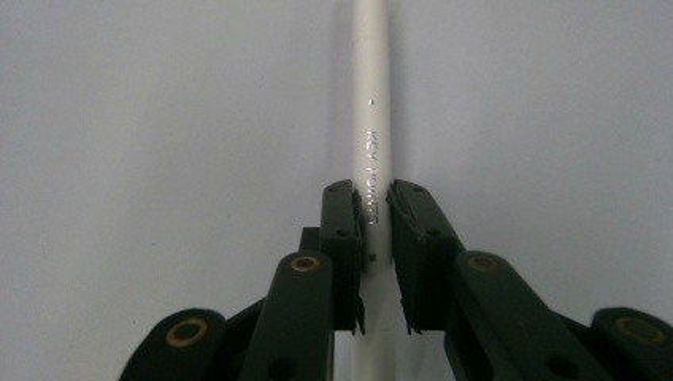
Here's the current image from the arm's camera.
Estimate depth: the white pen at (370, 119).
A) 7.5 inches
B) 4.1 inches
B

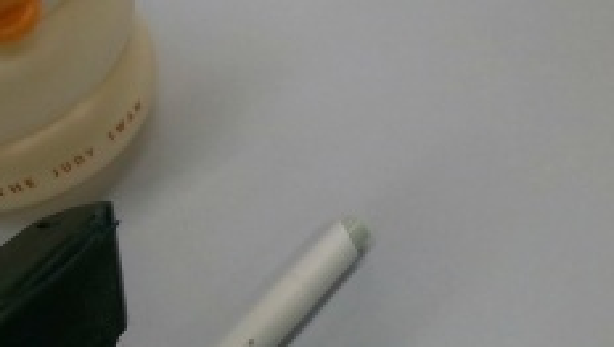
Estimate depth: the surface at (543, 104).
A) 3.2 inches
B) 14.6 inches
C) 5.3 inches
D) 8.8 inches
D

